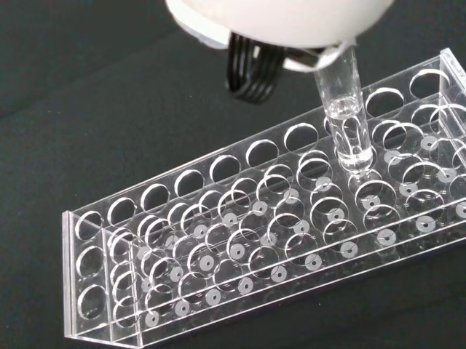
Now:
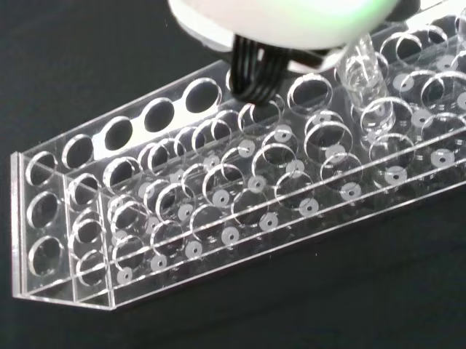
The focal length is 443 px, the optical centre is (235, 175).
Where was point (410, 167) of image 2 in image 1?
[398, 230]
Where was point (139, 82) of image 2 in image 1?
[166, 146]
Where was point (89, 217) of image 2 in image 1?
[123, 266]
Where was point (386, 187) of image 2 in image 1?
[380, 249]
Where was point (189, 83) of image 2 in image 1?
[215, 159]
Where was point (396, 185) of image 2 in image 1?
[388, 247]
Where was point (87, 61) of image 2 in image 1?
[119, 125]
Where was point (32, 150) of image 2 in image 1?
[81, 210]
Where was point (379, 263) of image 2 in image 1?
[374, 313]
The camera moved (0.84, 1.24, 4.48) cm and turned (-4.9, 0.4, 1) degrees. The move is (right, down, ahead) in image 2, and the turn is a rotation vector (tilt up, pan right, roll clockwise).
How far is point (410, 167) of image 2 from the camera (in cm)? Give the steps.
In image 1: (398, 230)
Lens distortion: small
Without the rotation = (398, 230) rotated by (4.9, -0.4, -1) degrees = (394, 189)
Shift in y = 189 - 167 = 22 px
Pixels from centre = 189 - 175 = 14 px
Depth = (focal length * move down - pixels from centre * move ahead) / shift = (443 * 1.24 - 14 * 4.48) / 22 = (549.32 - 62.72) / 22 = 486.6 / 22 = 22.1 cm
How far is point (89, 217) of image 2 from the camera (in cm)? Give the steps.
In image 1: (123, 266)
Lens distortion: small
Without the rotation = (123, 266) rotated by (4.9, -0.4, -1) degrees = (123, 229)
Shift in x = 123 - 89 = 34 px
Pixels from centre = 123 - 235 = -112 px
Depth = (focal length * move right - pixels from centre * move ahead) / shift = (443 * 0.84 - (-112) * 4.48) / 34 = (372.12 - (-501.76)) / 34 = 873.88 / 34 = 25.7 cm
